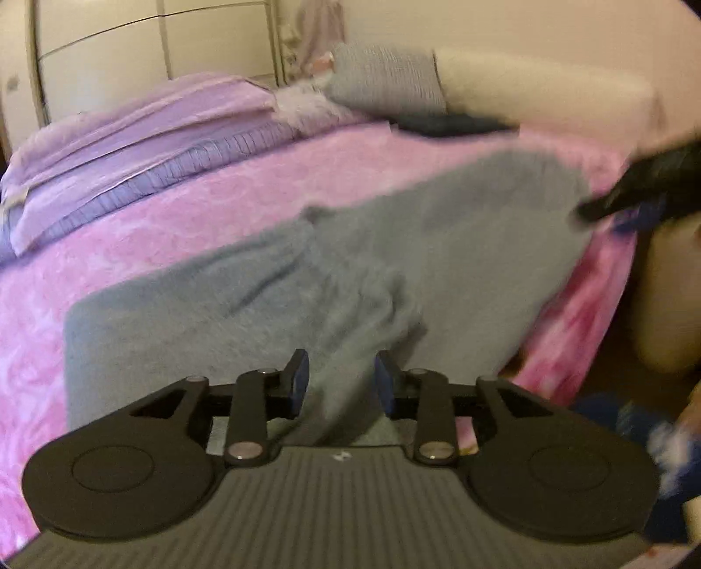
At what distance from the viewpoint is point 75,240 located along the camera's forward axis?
1.664 ft

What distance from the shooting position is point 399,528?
0.132 ft

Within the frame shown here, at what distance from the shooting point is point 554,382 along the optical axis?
0.19 meters

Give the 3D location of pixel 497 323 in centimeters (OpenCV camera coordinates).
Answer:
(10.8, 3.1, 20.7)

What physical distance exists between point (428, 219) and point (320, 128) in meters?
0.71

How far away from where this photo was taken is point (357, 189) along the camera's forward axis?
0.52 metres

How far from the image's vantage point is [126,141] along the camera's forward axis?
57.5 centimetres

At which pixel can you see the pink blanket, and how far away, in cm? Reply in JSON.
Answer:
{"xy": [183, 205], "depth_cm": 57.0}

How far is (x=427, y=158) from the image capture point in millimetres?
638

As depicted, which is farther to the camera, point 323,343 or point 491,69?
point 491,69

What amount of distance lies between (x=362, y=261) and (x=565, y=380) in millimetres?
189

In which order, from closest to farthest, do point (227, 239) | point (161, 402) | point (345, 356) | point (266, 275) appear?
point (161, 402), point (345, 356), point (266, 275), point (227, 239)

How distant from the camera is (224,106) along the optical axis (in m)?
0.68

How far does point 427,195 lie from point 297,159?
0.47m

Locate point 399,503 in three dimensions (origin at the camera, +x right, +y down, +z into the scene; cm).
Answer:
(1.0, 3.9, 4.6)

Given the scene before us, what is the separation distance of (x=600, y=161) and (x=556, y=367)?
0.69 meters

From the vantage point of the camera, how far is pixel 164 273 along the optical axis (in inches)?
10.02
